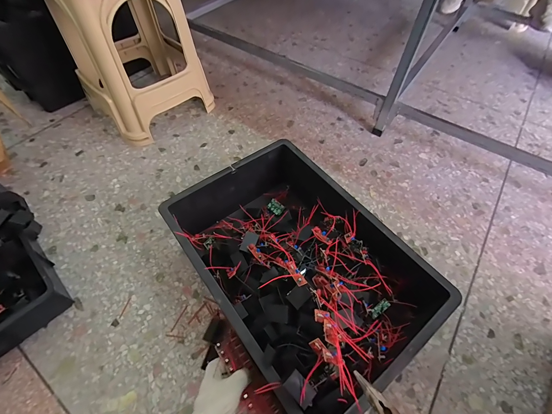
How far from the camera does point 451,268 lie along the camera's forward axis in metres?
0.701

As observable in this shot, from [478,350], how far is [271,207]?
0.577m

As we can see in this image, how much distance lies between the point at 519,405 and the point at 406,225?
0.425 m

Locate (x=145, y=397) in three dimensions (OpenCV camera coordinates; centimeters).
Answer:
(-25.6, 37.6, 53.9)

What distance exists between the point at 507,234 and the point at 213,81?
119.3cm

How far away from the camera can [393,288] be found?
1.979 ft

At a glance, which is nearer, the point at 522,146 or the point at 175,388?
the point at 175,388

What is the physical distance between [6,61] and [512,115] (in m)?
1.813

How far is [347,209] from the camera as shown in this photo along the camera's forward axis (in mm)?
612

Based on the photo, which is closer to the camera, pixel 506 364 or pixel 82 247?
pixel 506 364

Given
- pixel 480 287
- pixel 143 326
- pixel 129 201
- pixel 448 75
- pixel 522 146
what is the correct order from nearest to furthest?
pixel 143 326
pixel 480 287
pixel 129 201
pixel 522 146
pixel 448 75

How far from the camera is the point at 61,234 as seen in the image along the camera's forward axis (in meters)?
0.743

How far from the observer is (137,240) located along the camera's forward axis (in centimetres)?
73.7

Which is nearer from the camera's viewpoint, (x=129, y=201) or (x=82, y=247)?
(x=82, y=247)

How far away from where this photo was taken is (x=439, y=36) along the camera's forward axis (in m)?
1.294

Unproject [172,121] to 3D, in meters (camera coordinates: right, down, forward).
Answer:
(-0.387, -0.319, 1.023)

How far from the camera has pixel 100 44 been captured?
723 millimetres

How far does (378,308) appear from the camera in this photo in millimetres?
539

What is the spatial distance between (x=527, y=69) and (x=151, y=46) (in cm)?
167.2

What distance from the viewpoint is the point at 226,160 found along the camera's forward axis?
2.993ft

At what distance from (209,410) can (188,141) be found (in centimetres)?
80.9

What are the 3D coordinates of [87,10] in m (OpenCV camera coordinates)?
(-0.462, -0.481, 0.671)

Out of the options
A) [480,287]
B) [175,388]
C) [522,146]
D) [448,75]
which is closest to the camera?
[175,388]
